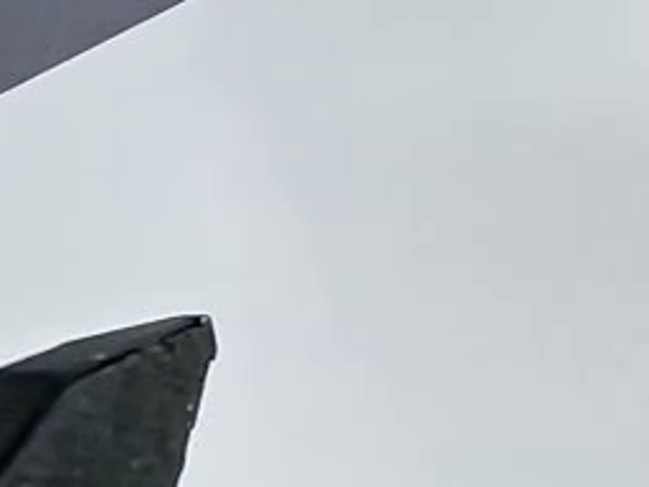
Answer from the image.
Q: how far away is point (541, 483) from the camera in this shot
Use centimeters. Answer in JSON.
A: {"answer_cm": 18.0}
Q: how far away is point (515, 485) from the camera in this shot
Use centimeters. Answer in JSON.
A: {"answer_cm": 18.3}
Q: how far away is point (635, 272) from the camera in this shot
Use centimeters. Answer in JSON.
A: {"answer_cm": 20.6}
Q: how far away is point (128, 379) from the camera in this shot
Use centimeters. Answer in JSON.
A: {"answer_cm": 8.3}
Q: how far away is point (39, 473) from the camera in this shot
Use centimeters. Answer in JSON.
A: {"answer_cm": 6.8}
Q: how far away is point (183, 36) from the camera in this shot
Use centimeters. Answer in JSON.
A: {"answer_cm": 44.8}
